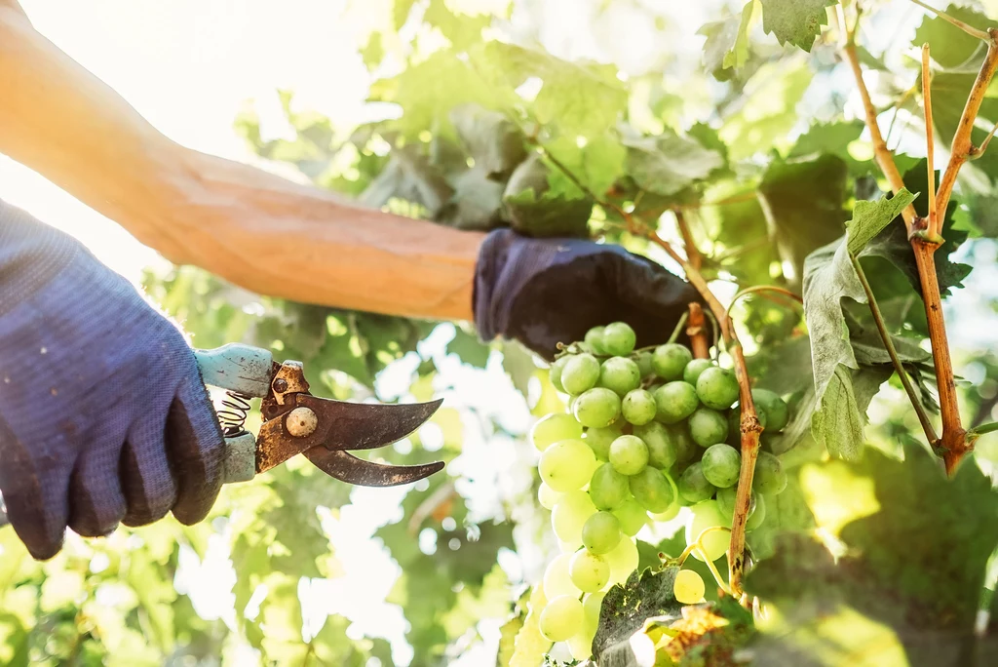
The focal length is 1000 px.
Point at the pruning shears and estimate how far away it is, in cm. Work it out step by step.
Pixel: (304, 420)
Edges: (205, 382), (442, 466)
Size in the image = sqrt((442 - 205)^2 + (466 - 382)^2) = 251 px
True size ≈ 11.8 cm
Depth = focal length * true size / size in the image = 1000 * 11.8 / 251 = 47.0 cm
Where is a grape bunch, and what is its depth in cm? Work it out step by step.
Pixel: (637, 468)
Edges: (559, 639), (689, 351)
Size in the image = sqrt((689 - 559)^2 + (639 - 351)^2) = 316 px
True size ≈ 15.4 cm
Depth = focal length * true size / size in the image = 1000 * 15.4 / 316 = 48.7 cm
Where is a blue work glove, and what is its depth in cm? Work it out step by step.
Pixel: (571, 291)
Edges: (475, 285), (701, 300)
Size in the image = sqrt((701 - 475)^2 + (300 - 285)^2) = 226 px
True size ≈ 14.2 cm
Depth = focal length * true size / size in the image = 1000 * 14.2 / 226 = 62.8 cm
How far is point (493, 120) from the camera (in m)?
0.736
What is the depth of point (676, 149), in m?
0.684
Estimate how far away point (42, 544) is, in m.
0.445
